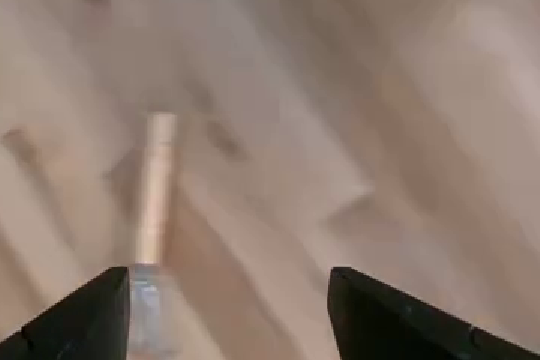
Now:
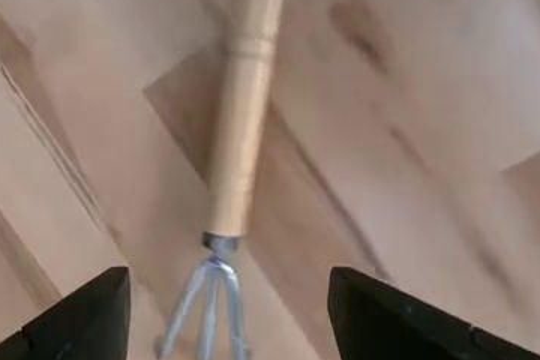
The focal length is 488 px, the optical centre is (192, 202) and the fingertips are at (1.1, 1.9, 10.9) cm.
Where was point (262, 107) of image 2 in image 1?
[167, 184]
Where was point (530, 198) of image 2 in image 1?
[341, 238]
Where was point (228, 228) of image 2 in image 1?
[148, 259]
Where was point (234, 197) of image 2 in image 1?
[152, 239]
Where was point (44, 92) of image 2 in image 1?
[44, 178]
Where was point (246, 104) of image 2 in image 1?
[157, 182]
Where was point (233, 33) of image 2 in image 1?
[147, 142]
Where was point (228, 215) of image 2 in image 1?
[148, 250]
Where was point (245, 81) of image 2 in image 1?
[154, 169]
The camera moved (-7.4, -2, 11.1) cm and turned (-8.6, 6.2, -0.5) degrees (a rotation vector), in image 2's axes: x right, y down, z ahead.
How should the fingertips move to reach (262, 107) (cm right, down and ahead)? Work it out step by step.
Same point in image 1: (167, 184)
Lens distortion: small
With the camera's turn undone = (167, 184) rotated by (8.6, -6.2, 0.5) degrees = (113, 109)
Shift in x = 113 − 262 = -149 px
Pixels from centre = 113 − 192 = -79 px
Depth = (focal length × move right − pixels from centre × move ahead) ÷ shift = (488 × (-7.4) − (-79) × 11.1) ÷ (-149) = (-3611.2 − (-876.9)) ÷ (-149) = -2734.3 ÷ (-149) = 18.4 cm
Right of the camera = (x − centre x) × depth ÷ focal length = (262 − 192) × 18.4 ÷ 488 = 2.6 cm
Down from the camera = (y − centre y) × depth ÷ focal length = (107 − 202) × 18.4 ÷ 488 = -3.6 cm
Offset = (right, down, depth) − fingertips = (2.6, -3.6, 18.4) − (1.1, 1.9, 10.9) = (1.5, -5.5, 7.5) cm
If I closed now, would that point be between the fingertips? no
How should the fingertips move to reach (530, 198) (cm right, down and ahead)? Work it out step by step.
Same point in image 1: (341, 238)
Lens distortion: small
With the camera's turn undone = (341, 238) rotated by (8.6, -6.2, 0.5) degrees = (285, 166)
Shift in x = 285 − 530 = -245 px
Pixels from centre = 285 − 192 = 93 px
Depth = (focal length × move right − pixels from centre × move ahead) ÷ shift = (488 × (-7.4) − 93 × 11.1) ÷ (-245) = (-3611.2 − 1032.3) ÷ (-245) = -4643.5 ÷ (-245) = 19.0 cm
Right of the camera = (x − centre x) × depth ÷ focal length = (530 − 192) × 19.0 ÷ 488 = 13.2 cm
Down from the camera = (y − centre y) × depth ÷ focal length = (198 − 202) × 19.0 ÷ 488 = -0.2 cm
Offset = (right, down, depth) − fingertips = (13.2, -0.2, 19.0) − (1.1, 1.9, 10.9) = (12.1, -2.1, 8.1) cm
If I closed now, would that point be between the fingertips? no
